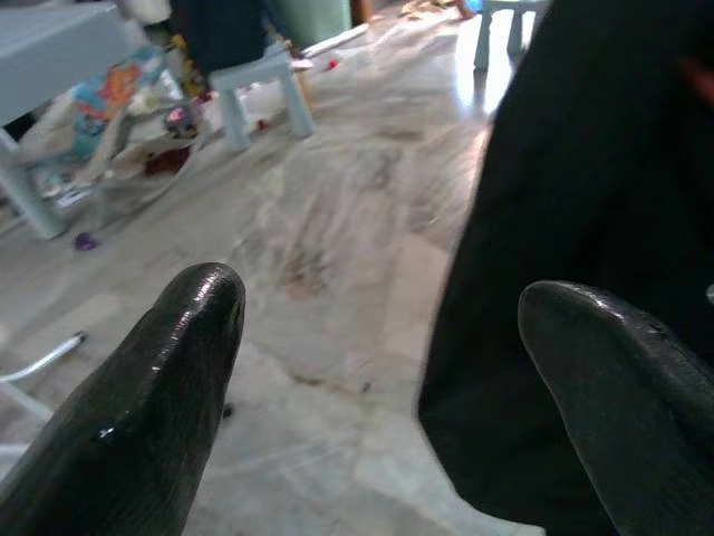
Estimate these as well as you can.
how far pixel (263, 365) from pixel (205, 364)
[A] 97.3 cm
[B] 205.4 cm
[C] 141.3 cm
A
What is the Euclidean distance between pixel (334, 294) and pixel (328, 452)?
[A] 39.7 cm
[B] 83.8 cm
A
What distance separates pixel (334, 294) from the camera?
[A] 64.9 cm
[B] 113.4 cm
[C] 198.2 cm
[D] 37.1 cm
B
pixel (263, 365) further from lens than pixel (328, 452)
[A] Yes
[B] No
A
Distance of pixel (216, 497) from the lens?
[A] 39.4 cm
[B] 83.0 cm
B
